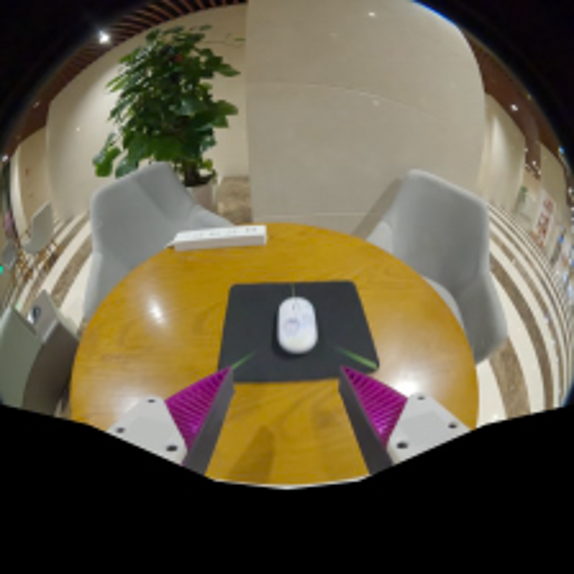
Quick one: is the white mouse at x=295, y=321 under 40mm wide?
no
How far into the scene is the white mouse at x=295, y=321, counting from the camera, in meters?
~0.347m
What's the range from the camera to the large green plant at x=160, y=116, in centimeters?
~92.0cm
